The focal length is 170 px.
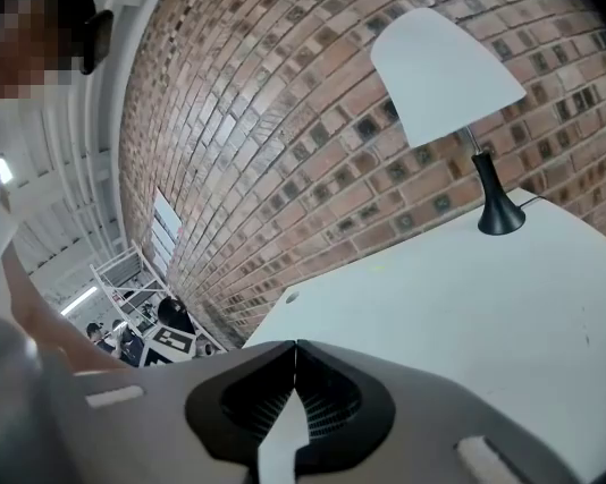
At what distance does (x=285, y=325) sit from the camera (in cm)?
43.4

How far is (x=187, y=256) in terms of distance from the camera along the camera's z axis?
40.59 inches

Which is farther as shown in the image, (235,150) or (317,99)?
(235,150)

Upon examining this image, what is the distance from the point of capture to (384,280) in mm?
343

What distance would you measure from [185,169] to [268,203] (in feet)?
1.556

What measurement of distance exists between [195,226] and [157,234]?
2.280 ft

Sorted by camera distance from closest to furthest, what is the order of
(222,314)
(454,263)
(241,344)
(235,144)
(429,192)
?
(454,263) < (429,192) < (235,144) < (222,314) < (241,344)

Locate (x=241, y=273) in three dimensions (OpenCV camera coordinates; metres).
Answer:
(-0.315, 0.159, 0.825)

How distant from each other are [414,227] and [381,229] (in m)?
0.086

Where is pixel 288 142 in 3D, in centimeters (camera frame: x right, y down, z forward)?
(-3.7, -27.6, 43.9)

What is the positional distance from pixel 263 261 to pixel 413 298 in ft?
1.888

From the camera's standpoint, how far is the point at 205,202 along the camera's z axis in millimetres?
694

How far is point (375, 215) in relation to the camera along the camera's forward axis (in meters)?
0.435

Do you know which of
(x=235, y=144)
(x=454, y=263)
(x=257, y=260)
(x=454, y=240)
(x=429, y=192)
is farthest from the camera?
(x=257, y=260)

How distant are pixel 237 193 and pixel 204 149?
0.750 feet

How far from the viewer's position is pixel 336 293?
42.6 centimetres

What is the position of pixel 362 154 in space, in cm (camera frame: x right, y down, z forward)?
(14.3, -21.1, 38.2)

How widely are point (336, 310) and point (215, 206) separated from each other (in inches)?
24.94

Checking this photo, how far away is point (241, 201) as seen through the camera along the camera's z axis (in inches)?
23.84

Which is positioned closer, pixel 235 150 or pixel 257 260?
pixel 235 150

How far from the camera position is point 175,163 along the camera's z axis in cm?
67.2

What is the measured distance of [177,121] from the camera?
55.4 centimetres

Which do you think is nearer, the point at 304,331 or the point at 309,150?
the point at 304,331
